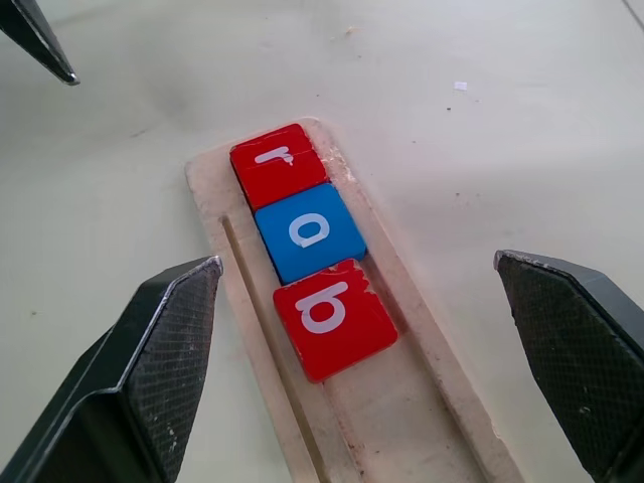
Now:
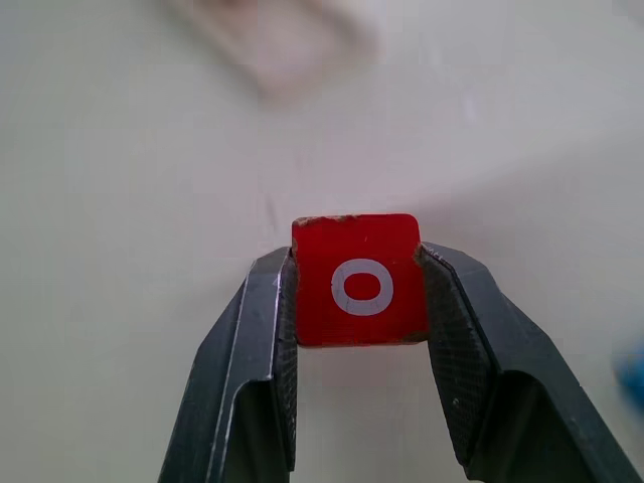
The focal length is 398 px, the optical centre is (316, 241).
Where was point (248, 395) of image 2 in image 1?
on the gripper
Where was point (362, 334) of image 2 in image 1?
moved
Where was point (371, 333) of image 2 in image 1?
moved
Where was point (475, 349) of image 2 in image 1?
on the gripper
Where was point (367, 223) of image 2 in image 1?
moved
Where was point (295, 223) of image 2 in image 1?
moved
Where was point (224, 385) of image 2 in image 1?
on the gripper
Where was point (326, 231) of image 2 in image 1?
moved
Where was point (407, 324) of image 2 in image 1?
moved
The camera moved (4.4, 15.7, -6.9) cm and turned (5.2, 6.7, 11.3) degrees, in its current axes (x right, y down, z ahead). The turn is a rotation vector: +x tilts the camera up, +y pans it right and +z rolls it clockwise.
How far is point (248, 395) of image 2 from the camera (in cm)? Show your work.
Same point in image 1: it moves with the camera, so can't triangulate
Depth by eye ≈ 5.9 cm
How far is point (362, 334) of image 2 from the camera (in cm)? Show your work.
Same point in image 1: it moved, so can't triangulate
Depth by eye ≈ 9.2 cm
